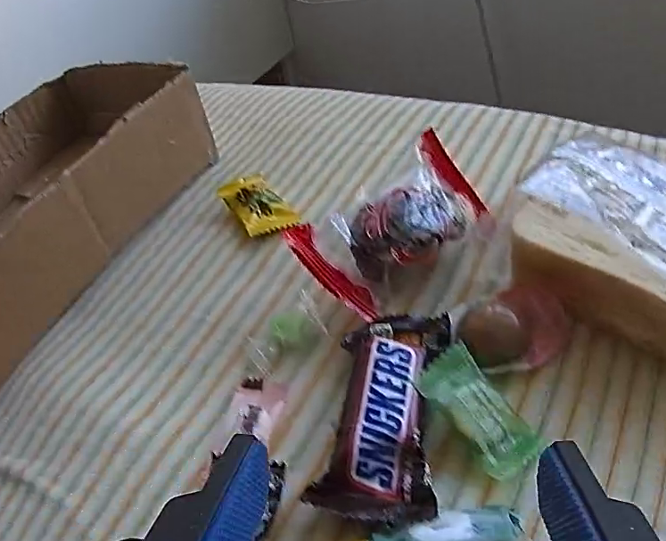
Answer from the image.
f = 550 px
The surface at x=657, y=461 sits 15 centimetres from the camera.
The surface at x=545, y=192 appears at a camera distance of 19 centimetres.
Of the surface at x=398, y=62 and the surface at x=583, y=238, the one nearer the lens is the surface at x=583, y=238.
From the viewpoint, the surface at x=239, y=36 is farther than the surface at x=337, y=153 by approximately 37 centimetres.
